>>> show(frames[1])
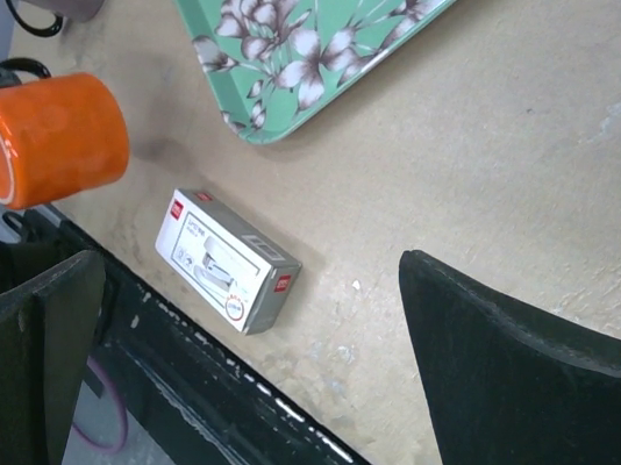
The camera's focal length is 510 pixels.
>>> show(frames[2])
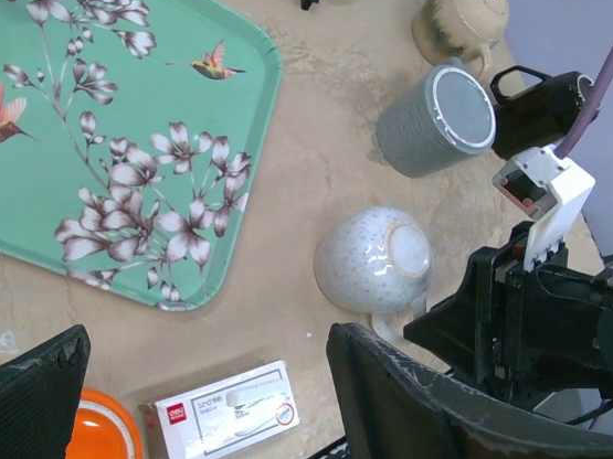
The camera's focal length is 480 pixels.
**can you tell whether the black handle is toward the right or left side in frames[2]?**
right

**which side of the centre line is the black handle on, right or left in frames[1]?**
left

